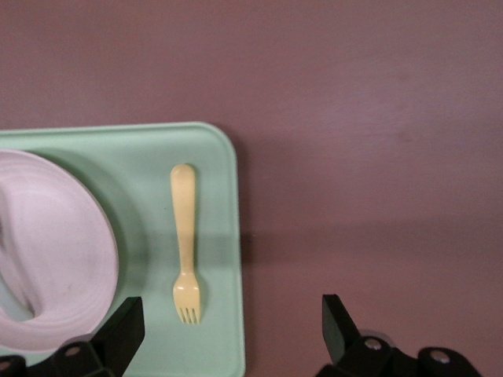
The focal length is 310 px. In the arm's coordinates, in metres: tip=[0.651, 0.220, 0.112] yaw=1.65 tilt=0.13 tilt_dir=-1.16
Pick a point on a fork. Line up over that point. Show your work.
Fork: at (185, 290)
Spot straight below the gripper: (255, 236)
Error right in the picture ~ -0.065 m
Error up in the picture ~ -0.051 m
Picture right, in the arm's axes = (cos(yaw), sin(yaw)) = (cos(1.65), sin(1.65)) = (-0.079, 0.997)
Picture up, in the arm's axes = (-sin(yaw), cos(yaw)) = (-0.997, -0.079)
Move = error right * picture right + error up * picture up = -0.065 * (-0.079, 0.997) + (-0.051) * (-0.997, -0.079) = (0.056, -0.061) m
Goal = tip + move = (0.651, 0.220) + (0.056, -0.061) = (0.707, 0.159) m
Length of the move = sqrt(0.056**2 + (-0.061)**2) = 0.083 m
Lined up before the move (within 0.02 m)? 0.083 >= 0.02, so no
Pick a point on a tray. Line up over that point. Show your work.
Tray: at (122, 162)
Spot straight below the gripper: (255, 236)
Error right in the picture ~ -0.118 m
Error up in the picture ~ 0.068 m
Picture right, in the arm's axes = (cos(yaw), sin(yaw)) = (cos(1.65), sin(1.65)) = (-0.079, 0.997)
Picture up, in the arm's axes = (-sin(yaw), cos(yaw)) = (-0.997, -0.079)
Move = error right * picture right + error up * picture up = -0.118 * (-0.079, 0.997) + 0.068 * (-0.997, -0.079) = (-0.058, -0.123) m
Goal = tip + move = (0.651, 0.220) + (-0.058, -0.123) = (0.593, 0.097) m
Length of the move = sqrt((-0.058)**2 + (-0.123)**2) = 0.136 m
Lined up before the move (within 0.02 m)? 0.136 >= 0.02, so no
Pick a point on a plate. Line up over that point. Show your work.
Plate: at (58, 250)
Spot straight below the gripper: (255, 236)
Error right in the picture ~ -0.191 m
Error up in the picture ~ -0.017 m
Picture right, in the arm's axes = (cos(yaw), sin(yaw)) = (cos(1.65), sin(1.65)) = (-0.079, 0.997)
Picture up, in the arm's axes = (-sin(yaw), cos(yaw)) = (-0.997, -0.079)
Move = error right * picture right + error up * picture up = -0.191 * (-0.079, 0.997) + (-0.017) * (-0.997, -0.079) = (0.032, -0.189) m
Goal = tip + move = (0.651, 0.220) + (0.032, -0.189) = (0.683, 0.031) m
Length of the move = sqrt(0.032**2 + (-0.189)**2) = 0.192 m
Lined up before the move (within 0.02 m)? 0.192 >= 0.02, so no
